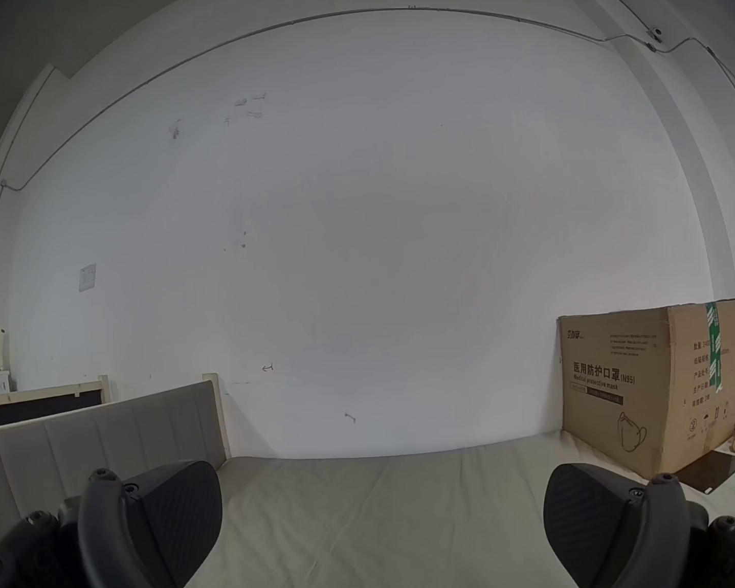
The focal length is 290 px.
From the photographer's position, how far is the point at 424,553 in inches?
17.28

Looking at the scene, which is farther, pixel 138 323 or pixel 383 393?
pixel 138 323

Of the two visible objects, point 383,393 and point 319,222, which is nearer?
point 383,393

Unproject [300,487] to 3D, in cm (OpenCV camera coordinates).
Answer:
(-23.3, 63.4, 80.7)

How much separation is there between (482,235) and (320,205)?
0.700 meters

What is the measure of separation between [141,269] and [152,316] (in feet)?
0.923

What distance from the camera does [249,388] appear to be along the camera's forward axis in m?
1.153

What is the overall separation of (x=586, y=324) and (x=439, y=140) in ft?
3.349

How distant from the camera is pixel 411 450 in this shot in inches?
41.61

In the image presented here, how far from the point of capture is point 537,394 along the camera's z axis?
40.98 inches

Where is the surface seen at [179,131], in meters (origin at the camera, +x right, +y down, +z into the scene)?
(-1.167, -1.036, 1.402)

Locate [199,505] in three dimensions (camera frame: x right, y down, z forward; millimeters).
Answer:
(-54, 64, 64)

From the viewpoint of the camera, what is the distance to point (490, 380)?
107.1 centimetres

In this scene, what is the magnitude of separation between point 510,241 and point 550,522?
1.244 m

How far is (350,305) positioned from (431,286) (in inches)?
13.07

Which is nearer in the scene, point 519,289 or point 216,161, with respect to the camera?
point 519,289

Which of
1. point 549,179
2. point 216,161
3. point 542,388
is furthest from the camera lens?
point 216,161

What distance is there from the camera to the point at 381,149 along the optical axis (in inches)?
49.03

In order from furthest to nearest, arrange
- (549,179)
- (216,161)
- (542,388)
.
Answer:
(216,161) > (549,179) > (542,388)

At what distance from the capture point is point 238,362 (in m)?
1.173

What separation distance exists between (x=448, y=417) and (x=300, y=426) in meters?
0.615

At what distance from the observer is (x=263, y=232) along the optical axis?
4.075 feet

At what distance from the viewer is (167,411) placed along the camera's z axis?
0.787m
